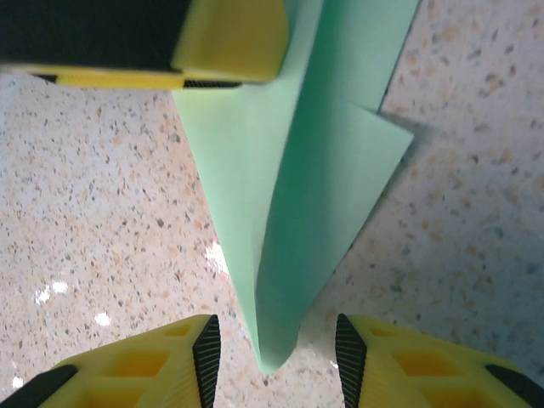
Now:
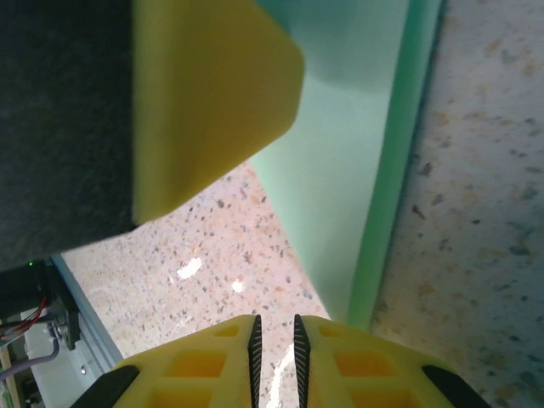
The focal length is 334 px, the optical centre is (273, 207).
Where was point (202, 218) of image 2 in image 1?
[136, 233]
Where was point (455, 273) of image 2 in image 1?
[354, 302]
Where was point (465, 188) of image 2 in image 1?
[369, 242]
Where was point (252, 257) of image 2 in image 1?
[184, 276]
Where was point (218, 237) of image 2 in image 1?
[149, 253]
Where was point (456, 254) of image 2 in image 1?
[357, 288]
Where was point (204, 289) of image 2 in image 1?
[120, 303]
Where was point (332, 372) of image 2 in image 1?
on the gripper
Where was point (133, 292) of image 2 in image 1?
[19, 302]
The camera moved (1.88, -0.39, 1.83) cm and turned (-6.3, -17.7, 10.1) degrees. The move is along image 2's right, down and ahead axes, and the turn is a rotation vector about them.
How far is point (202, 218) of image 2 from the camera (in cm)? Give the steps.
Same point in image 1: (136, 233)
Lens distortion: small
With the camera's turn undone = (136, 233) rotated by (6.3, 17.7, -10.1) degrees = (249, 209)
Parallax in x = 249 - 202 = 47 px
Pixels from centre = 249 - 273 = -24 px
Depth = (focal length * move right - pixels from centre * move ahead) / parallax = (334 * 1.88 - (-24) * 1.83) / 47 = (627.92 - (-43.92)) / 47 = 671.84 / 47 = 14.3 cm
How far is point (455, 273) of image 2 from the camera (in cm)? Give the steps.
Same point in image 1: (354, 302)
Lens distortion: small
With the camera's turn undone = (354, 302) rotated by (6.3, 17.7, -10.1) degrees = (487, 247)
Parallax in x = 487 - 455 = 32 px
Pixels from centre = 487 - 273 = 214 px
Depth = (focal length * move right - pixels from centre * move ahead) / parallax = (334 * 1.88 - 214 * 1.83) / 32 = (627.92 - 391.62) / 32 = 236.3 / 32 = 7.4 cm
